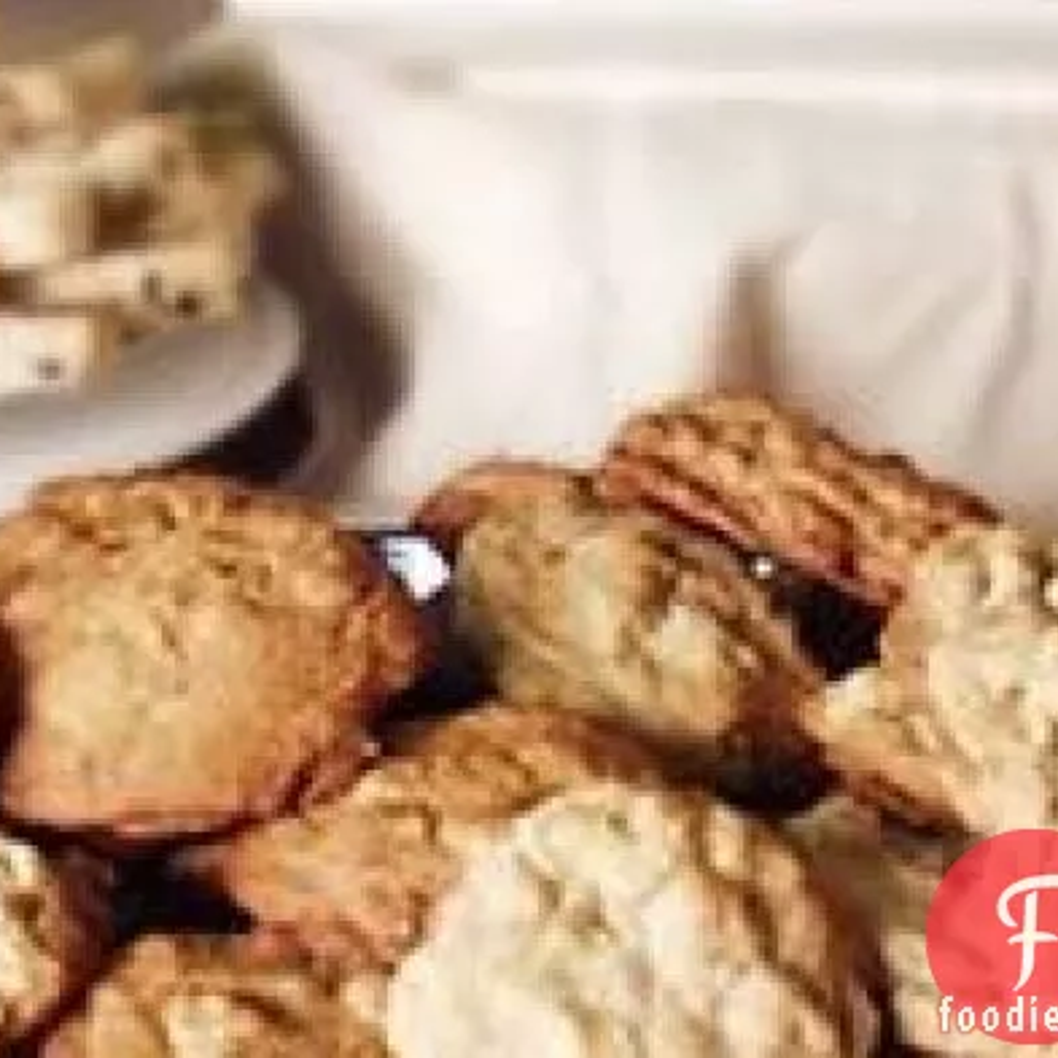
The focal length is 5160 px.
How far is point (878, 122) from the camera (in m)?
1.293
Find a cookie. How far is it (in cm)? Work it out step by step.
Position in the image: (410, 827)
Opposite edges: (249, 908), (604, 730)
Span in the image = √((604 − 249)² + (908 − 730)²) = 397 px
True span ≈ 6.1 cm
Distance from the camera = focal length × true span ÷ span in the image = 5160 × 6.1 ÷ 397 = 79.3 cm
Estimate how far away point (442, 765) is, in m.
0.806
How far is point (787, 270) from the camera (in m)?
1.257
